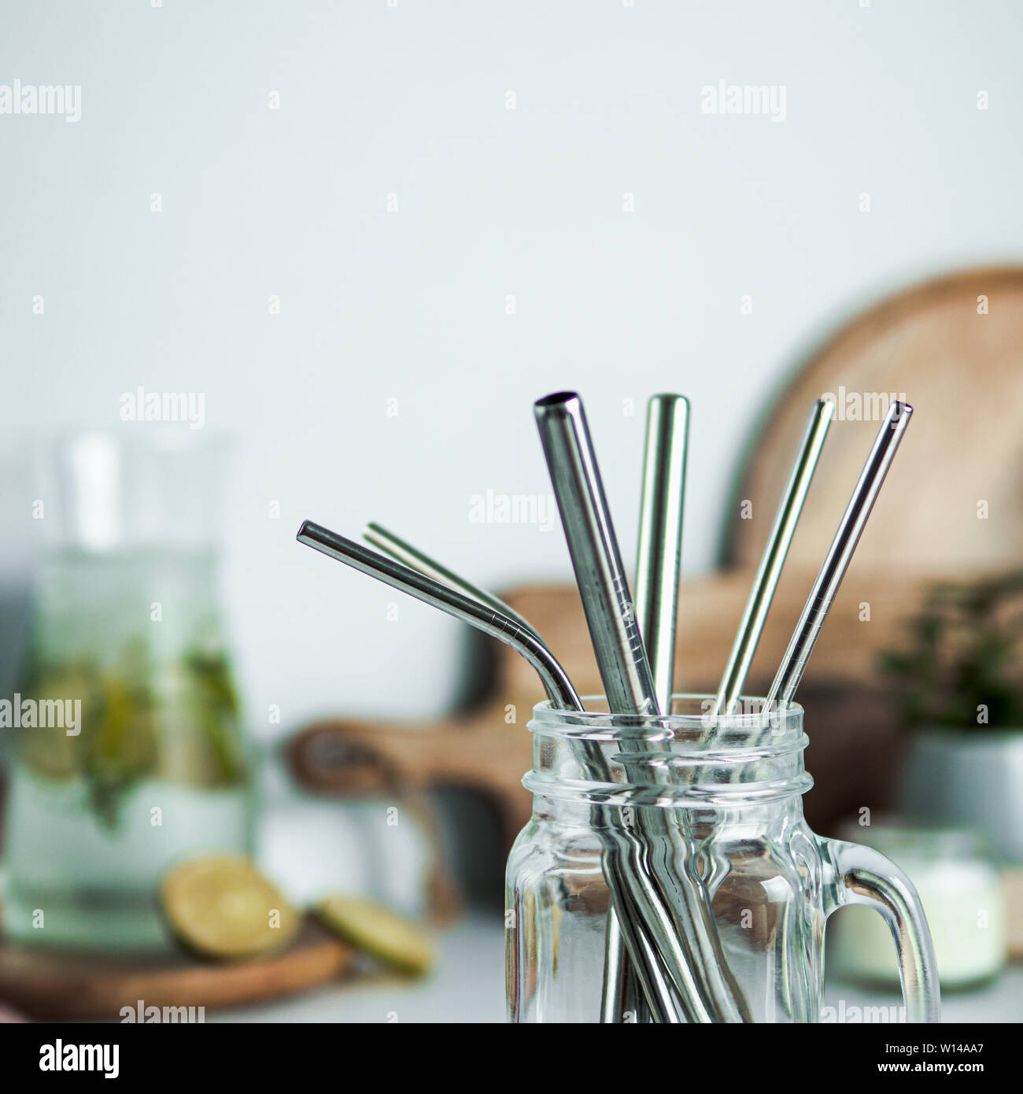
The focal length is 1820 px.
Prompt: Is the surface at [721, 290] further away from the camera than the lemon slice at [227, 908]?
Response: yes

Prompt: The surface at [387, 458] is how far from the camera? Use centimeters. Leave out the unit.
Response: 91.7

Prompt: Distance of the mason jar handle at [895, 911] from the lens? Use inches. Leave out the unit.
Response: 16.6

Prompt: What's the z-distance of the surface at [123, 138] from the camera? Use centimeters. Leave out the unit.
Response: 91.3

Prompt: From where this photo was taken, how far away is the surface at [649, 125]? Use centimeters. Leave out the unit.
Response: 93.2

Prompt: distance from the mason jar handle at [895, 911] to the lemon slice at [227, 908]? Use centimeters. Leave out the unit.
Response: 41.2

